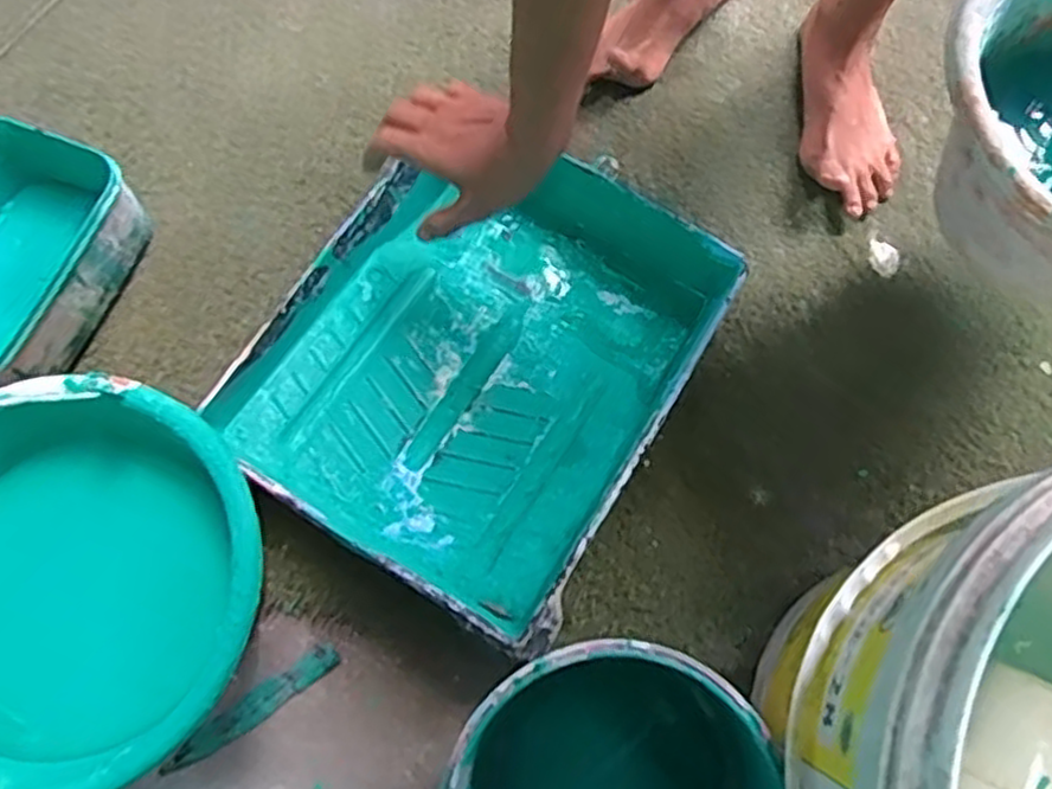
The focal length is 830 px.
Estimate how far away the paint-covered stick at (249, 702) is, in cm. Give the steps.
Endpoints: (160, 774), (335, 649)
Actual size ≈ 15.7 cm
Size in pixels = √((335 - 160)² + (774 - 649)²) = 215 px
Distance from the camera = focal length · actual size / size in pixels = 830 · 15.7 / 215 = 60.6 cm
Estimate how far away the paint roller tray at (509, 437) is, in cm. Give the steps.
Endpoints: (608, 175), (359, 554)
Actual size ≈ 36.2 cm
Size in pixels = √((608 - 359)² + (554 - 175)²) = 453 px
Distance from the camera = focal length · actual size / size in pixels = 830 · 36.2 / 453 = 66.3 cm
